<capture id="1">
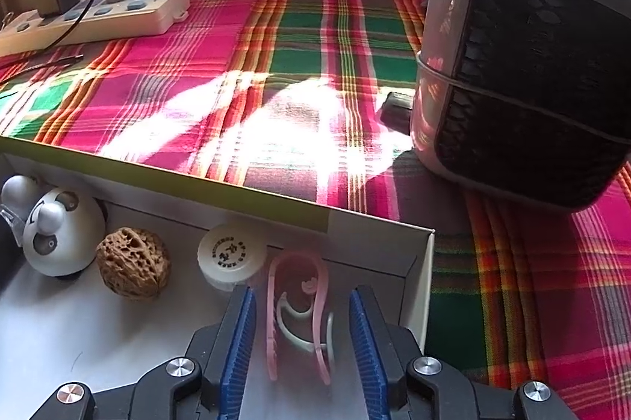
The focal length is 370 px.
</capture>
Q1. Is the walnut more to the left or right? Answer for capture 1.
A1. left

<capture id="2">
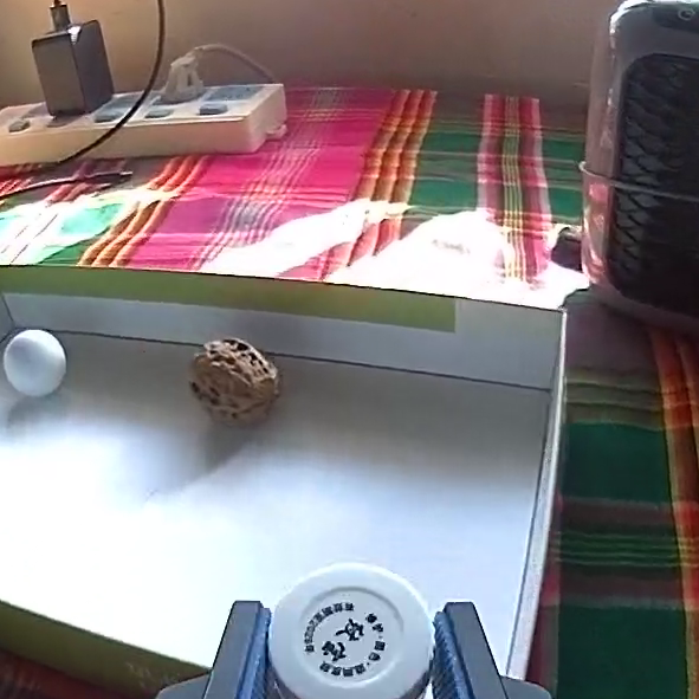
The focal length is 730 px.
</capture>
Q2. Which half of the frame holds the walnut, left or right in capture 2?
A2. left

